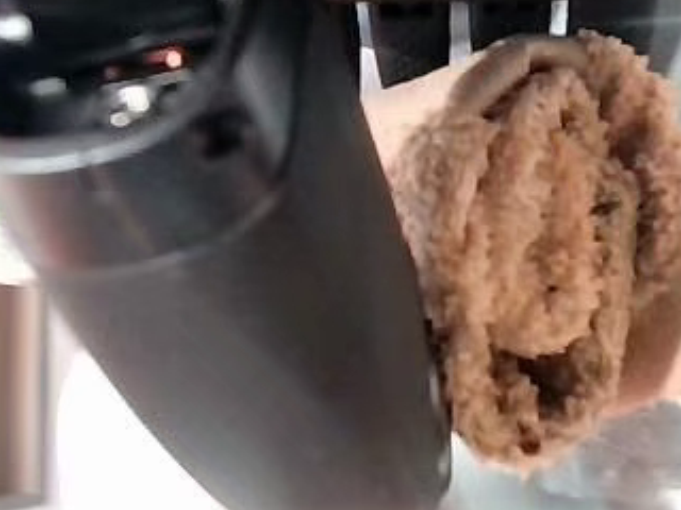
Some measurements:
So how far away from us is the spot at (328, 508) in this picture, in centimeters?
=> Approx. 9.2 centimeters.
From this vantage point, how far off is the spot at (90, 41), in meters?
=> Approx. 0.063 meters.
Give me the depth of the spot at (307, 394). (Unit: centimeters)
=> Approx. 8.1 centimeters.
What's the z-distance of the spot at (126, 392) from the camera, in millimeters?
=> Approx. 83 millimeters.
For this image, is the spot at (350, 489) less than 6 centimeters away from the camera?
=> No.
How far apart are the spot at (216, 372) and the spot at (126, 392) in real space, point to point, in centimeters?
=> Approx. 1.2 centimeters.
